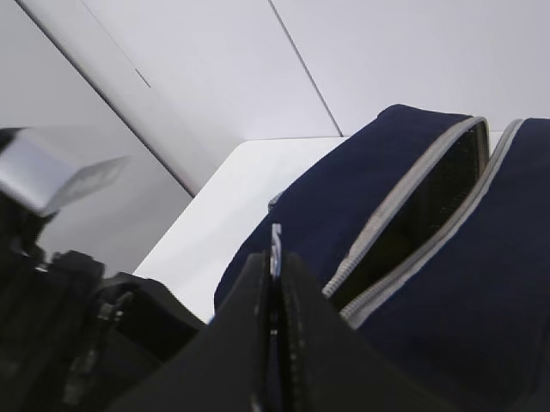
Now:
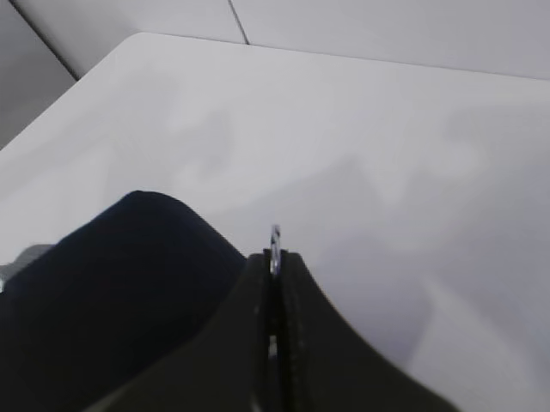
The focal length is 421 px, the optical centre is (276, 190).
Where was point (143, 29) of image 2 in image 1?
[248, 140]
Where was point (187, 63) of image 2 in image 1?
[293, 161]
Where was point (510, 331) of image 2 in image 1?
out of view
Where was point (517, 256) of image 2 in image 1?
out of view
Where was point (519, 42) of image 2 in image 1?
out of view
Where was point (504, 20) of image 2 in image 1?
out of view
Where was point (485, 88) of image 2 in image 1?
out of view
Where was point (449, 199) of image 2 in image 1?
out of view
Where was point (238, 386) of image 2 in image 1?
on the gripper
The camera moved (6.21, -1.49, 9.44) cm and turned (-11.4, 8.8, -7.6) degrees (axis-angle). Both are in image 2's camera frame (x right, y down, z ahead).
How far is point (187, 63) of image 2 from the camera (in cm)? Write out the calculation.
Match in image 1: (293, 161)
Lens distortion: small
Without the rotation = (293, 161) rotated by (11.4, -8.8, 7.6) degrees = (237, 72)
Disparity in x = 237 - 187 = 50 px
Pixels from centre = 237 - 276 = -39 px
Depth = (focal length × move right - pixels from centre × move ahead) / disparity = (421 × 6.21 - (-39) × 9.44) / 50 = (2614.41 - (-368.16)) / 50 = 2982.57 / 50 = 59.7 cm
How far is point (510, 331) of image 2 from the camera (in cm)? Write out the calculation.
Match in image 1: out of view, so can't triangulate
Depth ≈ 25.9 cm
